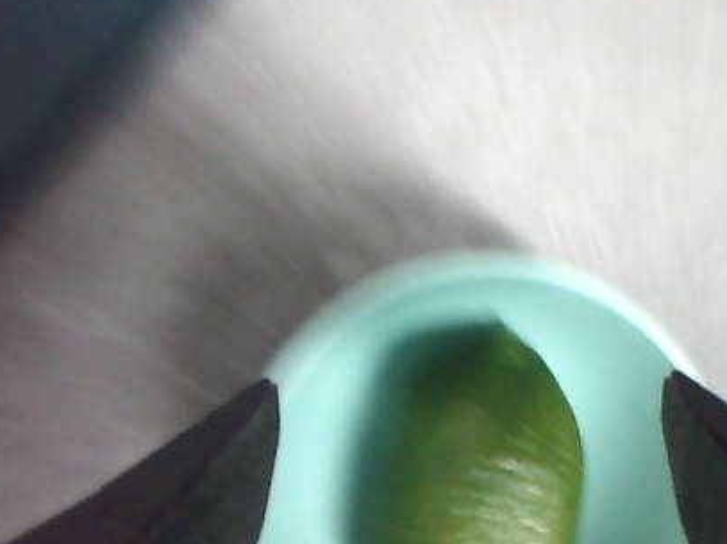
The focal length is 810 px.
In the pointing direction, the distance still to close between the jaws and the avocado is 44 mm.
For the arm to point straight at the avocado, its up/down shift in the gripper's own frame is 58 mm down.
